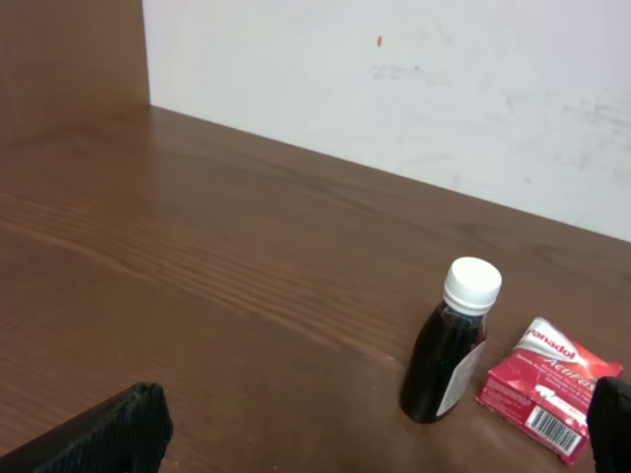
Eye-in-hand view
Does the red box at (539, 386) lie left or right of the jaws?

Right

Does the white cap lie left or right of the jaws?

Right

Is the white cap still farther away than 6 centimetres along the line the tool tip is pointing? Answer yes or no.

Yes

Teleop check — nudging the hand 23 centimetres forward, would it still be short of the red box? Answer yes or no.

No

